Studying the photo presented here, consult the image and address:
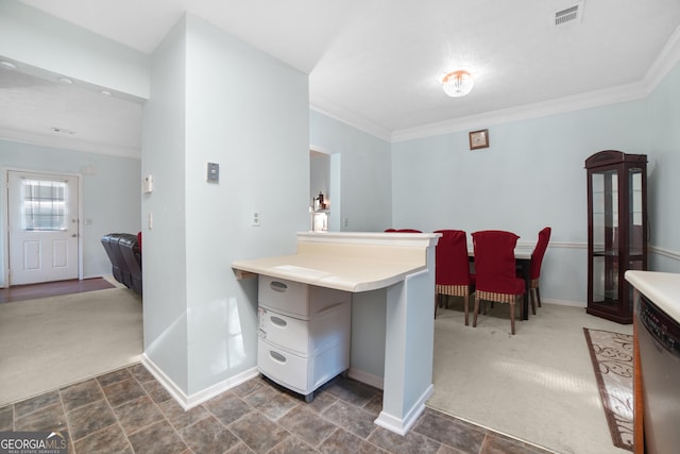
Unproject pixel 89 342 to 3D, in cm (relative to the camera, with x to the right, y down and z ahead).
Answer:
(-212, 98, 249)

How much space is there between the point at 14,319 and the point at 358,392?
3707mm

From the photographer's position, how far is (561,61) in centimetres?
268

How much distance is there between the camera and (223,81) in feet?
6.18

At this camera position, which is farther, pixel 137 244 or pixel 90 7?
pixel 137 244

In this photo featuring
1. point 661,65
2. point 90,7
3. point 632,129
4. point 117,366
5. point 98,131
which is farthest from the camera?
point 98,131

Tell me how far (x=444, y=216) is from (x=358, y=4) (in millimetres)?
3229

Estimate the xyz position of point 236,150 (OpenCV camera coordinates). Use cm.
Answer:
(-69, -51, 195)

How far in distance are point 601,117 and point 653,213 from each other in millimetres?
1206

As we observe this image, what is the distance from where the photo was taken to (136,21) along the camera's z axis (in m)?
1.81

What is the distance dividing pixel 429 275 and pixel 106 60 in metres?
2.47

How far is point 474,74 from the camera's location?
293 cm

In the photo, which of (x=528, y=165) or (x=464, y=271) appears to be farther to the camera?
(x=528, y=165)

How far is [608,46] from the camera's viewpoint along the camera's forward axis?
246cm

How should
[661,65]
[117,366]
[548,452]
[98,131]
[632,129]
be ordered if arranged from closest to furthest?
[548,452] < [117,366] < [661,65] < [632,129] < [98,131]

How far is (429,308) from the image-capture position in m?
1.72

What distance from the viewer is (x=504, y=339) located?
2594 mm

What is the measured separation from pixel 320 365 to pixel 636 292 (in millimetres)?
1459

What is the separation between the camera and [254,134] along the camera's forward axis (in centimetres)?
205

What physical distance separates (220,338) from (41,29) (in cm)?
209

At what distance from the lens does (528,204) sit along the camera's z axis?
150 inches

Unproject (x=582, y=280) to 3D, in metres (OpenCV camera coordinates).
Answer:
(2.91, 0.64, 3.51)

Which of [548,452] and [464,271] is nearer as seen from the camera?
[548,452]
